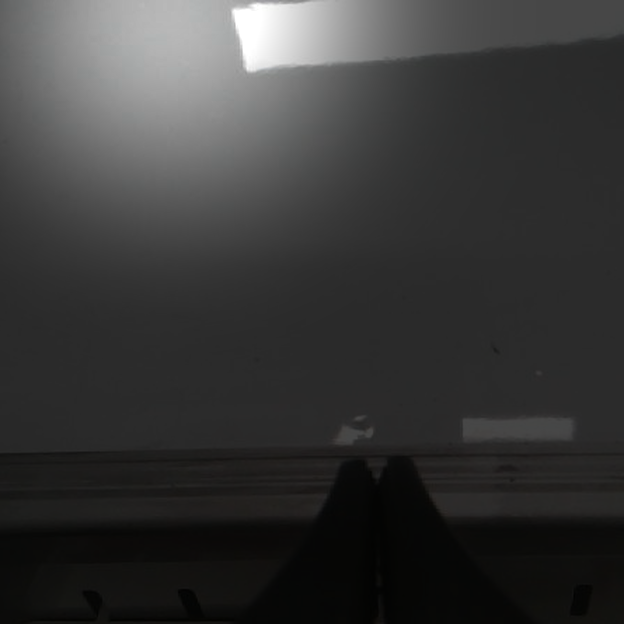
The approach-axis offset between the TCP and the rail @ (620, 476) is 0.044 m.
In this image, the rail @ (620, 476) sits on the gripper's right.
